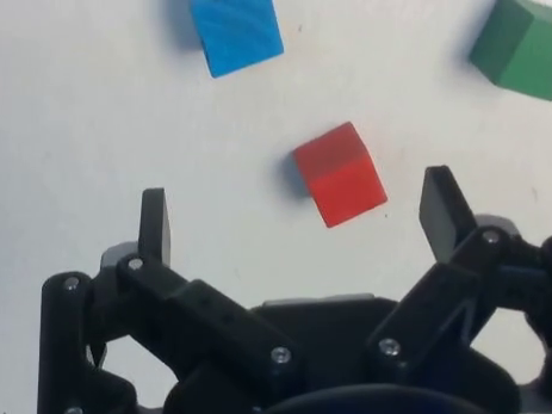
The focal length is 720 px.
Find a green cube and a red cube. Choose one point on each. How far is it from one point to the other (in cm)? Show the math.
Green cube: pixel (527, 45), depth ~ 48.3 cm
Red cube: pixel (340, 175), depth ~ 52.9 cm
Offset in the image plane ~ 13.8 cm
Depth offset = 52.9 - 48.3 = 4.6 cm
Distance = sqrt(offset in the image plane**2 + depth offset**2) = sqrt(13.8**2 + 4.6**2) = 14.5 cm
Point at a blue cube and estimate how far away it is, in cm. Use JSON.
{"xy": [235, 31], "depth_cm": 45.1}
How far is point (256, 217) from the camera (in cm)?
60.5
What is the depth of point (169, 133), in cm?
54.8
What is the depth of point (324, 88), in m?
0.537
